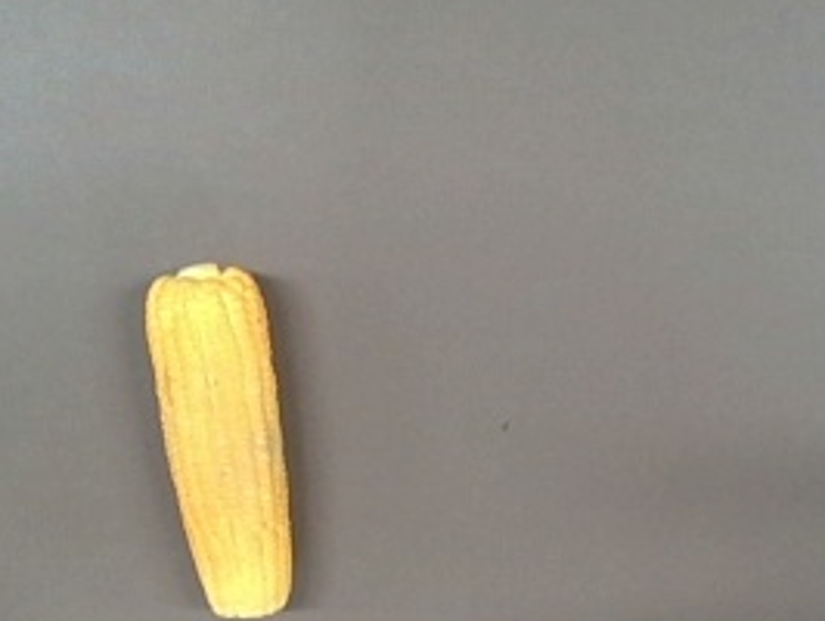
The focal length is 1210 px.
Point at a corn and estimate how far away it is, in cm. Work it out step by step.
Location: (206, 315)
Opposite edges: (198, 265), (248, 615)
Size in the image = √((248 - 198)² + (615 - 265)²) = 354 px
True size ≈ 15.2 cm
Depth = focal length × true size / size in the image = 1210 × 15.2 / 354 = 52.0 cm
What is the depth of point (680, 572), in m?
0.559
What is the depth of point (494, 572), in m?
0.560
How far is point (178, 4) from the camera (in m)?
0.504
